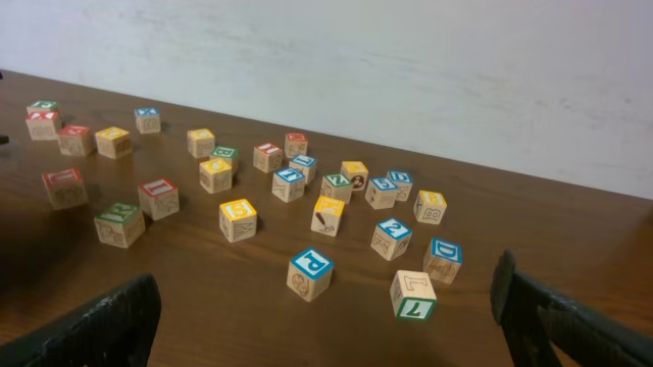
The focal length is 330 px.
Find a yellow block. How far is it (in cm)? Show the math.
Pixel: (239, 209)
Opposite edges: (224, 212), (252, 206)
Apparent size = sqrt((252 - 224)^2 + (212 - 206)^2) = 29 px
True size: about 2.9 cm
Distance = focal length * true size / apparent size = 330 * 2.9 / 29 = 33.0 cm
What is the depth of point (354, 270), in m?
0.340
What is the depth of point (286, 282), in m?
0.313
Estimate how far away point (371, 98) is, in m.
0.587
